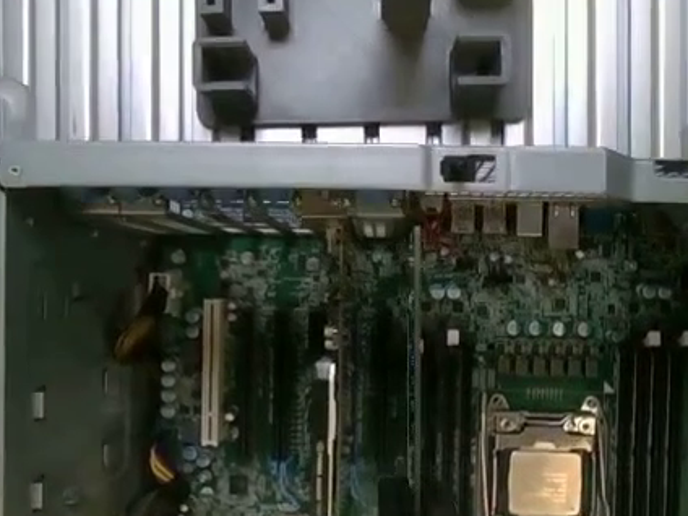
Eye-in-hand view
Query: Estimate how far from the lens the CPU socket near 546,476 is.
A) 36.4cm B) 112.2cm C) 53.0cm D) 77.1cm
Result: A
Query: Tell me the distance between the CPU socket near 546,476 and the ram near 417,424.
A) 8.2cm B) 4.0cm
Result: A
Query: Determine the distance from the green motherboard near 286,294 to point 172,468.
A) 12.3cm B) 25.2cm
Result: A
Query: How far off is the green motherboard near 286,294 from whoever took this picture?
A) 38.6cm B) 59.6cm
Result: A
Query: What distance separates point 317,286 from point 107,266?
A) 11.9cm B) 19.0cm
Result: A
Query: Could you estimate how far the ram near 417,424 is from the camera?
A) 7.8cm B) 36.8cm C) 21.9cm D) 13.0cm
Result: B
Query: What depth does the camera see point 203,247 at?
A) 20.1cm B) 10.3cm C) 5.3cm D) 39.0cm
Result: D
